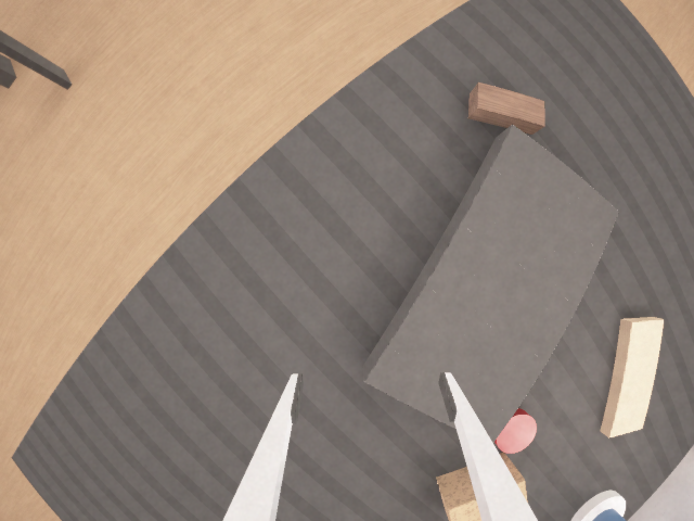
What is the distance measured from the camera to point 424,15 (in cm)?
122.4

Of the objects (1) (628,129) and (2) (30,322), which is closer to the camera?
(1) (628,129)

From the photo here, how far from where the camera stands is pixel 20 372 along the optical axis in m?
1.281

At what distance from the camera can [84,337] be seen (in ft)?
4.162

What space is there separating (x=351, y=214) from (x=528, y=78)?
24.1cm

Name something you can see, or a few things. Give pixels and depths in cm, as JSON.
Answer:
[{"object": "cap", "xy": [517, 432], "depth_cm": 30.0}, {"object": "block", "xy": [505, 109], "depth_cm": 28.3}, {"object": "box", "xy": [496, 287], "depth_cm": 27.4}]

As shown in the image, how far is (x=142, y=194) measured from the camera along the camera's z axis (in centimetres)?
125.3

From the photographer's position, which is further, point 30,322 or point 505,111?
point 30,322

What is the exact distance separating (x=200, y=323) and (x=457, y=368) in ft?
0.778

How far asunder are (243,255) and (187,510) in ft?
1.046

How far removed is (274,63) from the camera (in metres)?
1.236

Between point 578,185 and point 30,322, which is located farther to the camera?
point 30,322

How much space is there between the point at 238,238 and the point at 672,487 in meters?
0.732

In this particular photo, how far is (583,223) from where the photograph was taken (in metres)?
0.272

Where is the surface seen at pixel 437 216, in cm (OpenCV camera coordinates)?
(8.2, -4.0, 31.5)

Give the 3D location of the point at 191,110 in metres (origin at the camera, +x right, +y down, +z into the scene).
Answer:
(-0.619, -0.598, 1.244)

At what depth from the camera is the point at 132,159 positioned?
1250 millimetres

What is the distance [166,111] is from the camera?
1245 mm
